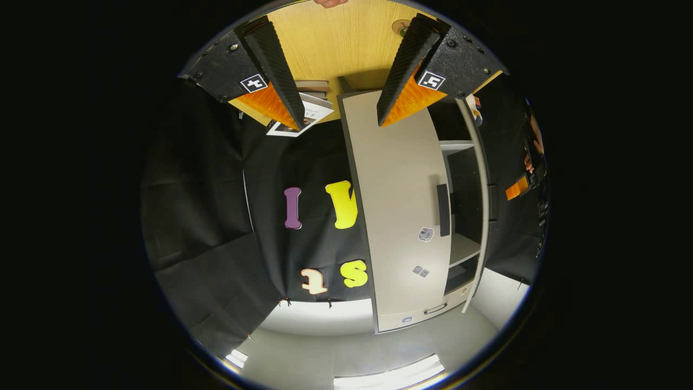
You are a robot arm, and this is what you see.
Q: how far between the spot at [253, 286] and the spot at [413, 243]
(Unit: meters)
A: approximately 1.191 m
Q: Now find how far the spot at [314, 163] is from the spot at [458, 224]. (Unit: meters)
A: approximately 0.940 m
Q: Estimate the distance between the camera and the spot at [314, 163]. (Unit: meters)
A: approximately 1.022 m
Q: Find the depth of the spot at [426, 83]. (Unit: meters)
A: approximately 0.066 m
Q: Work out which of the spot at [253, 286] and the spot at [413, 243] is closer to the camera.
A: the spot at [413, 243]
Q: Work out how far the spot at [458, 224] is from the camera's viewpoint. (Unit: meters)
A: approximately 0.791 m
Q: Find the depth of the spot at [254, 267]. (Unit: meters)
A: approximately 1.014 m
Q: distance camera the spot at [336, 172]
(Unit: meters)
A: approximately 0.992 m
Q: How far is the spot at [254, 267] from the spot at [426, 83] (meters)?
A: approximately 1.381 m
